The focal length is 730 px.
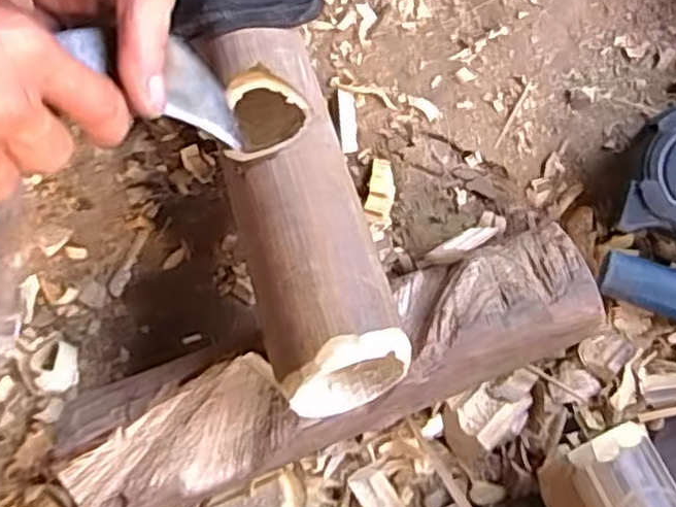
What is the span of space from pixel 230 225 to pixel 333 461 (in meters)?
0.149

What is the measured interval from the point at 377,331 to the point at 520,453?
12.5cm

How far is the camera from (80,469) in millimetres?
390

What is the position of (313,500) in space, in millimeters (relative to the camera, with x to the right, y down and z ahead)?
(-7, 129, 413)

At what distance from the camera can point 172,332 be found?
0.449 metres

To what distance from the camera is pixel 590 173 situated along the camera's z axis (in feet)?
1.377

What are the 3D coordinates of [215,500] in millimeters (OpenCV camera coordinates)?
(-57, 127, 420)

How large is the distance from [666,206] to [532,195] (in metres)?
0.083

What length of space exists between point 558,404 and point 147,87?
0.859 feet

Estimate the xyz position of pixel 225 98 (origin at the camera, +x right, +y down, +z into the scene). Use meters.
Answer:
(-0.054, -0.082, 0.393)

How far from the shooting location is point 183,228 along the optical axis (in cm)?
46.1

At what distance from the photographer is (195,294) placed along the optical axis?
17.78 inches

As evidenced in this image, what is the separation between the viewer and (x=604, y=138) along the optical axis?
420 millimetres

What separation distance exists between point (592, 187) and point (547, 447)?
15.3cm

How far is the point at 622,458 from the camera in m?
0.330

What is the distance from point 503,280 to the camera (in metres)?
0.371

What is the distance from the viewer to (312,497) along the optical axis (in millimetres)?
413
